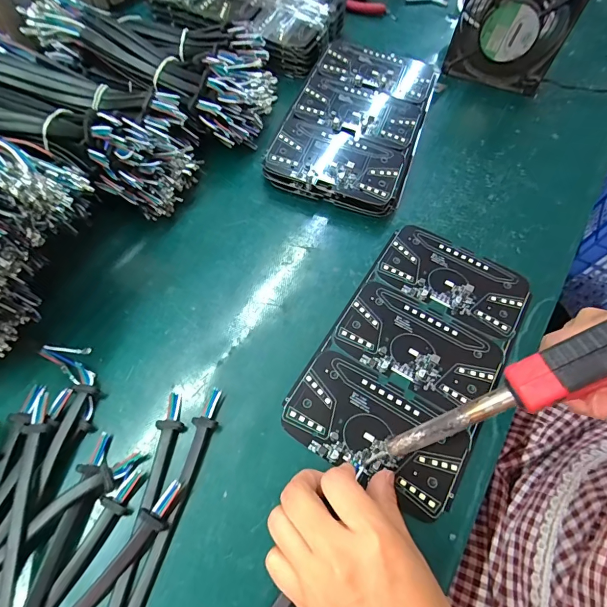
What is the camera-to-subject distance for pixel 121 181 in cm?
33.1

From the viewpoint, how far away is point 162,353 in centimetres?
31.5

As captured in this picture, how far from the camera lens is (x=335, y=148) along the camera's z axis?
0.393 meters

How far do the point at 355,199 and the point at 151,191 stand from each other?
0.190 metres

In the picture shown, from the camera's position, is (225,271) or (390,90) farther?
(390,90)

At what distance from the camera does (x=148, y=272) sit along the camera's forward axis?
34.9 centimetres

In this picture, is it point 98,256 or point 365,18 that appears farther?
point 365,18

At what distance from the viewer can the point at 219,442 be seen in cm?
28.5

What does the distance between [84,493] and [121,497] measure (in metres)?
0.023

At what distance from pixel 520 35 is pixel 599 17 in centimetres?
29.1

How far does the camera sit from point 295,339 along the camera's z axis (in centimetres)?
32.3

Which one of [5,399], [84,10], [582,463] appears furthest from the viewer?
[84,10]

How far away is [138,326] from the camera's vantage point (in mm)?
325

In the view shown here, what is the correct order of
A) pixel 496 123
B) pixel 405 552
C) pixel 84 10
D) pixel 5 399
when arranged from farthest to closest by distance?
pixel 496 123, pixel 84 10, pixel 5 399, pixel 405 552

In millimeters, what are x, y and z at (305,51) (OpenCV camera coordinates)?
(3, -303, 460)

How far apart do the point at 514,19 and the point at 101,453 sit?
598 millimetres

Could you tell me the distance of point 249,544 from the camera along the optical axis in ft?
0.828

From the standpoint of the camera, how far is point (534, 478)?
0.387m

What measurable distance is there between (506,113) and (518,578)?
1.624 ft

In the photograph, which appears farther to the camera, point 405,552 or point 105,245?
point 105,245

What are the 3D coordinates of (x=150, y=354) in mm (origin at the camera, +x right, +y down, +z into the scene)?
(-126, 42, 314)

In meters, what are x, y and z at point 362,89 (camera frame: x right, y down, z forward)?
(0.067, -0.243, 0.435)

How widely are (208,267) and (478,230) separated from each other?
27.0 centimetres
